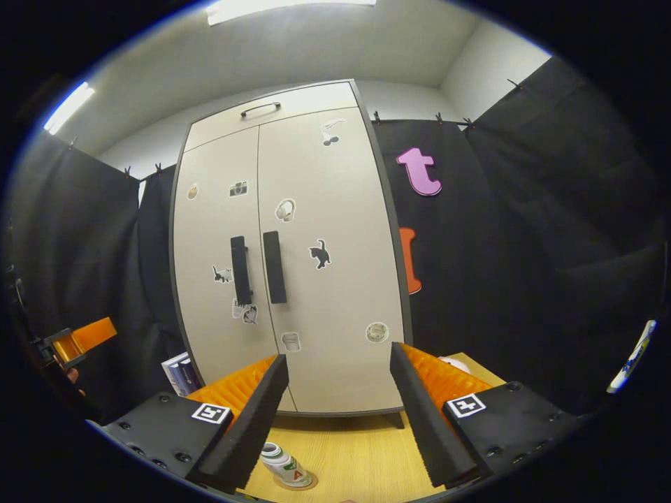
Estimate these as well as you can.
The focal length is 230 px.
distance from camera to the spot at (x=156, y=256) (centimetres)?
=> Roughly 91.4 centimetres from the viewpoint.
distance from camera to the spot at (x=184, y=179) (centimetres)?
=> Roughly 44.7 centimetres from the viewpoint.
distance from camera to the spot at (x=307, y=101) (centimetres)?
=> Roughly 44.0 centimetres from the viewpoint.
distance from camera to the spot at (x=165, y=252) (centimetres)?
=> Roughly 92.0 centimetres from the viewpoint.
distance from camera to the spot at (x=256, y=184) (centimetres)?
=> Roughly 41.4 centimetres from the viewpoint.
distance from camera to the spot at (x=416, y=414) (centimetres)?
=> Roughly 7.3 centimetres from the viewpoint.
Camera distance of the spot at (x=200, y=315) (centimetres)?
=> The camera is 40.7 centimetres from the spot at (x=200, y=315).
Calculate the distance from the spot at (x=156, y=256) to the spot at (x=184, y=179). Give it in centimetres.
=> Close to 77.2 centimetres.
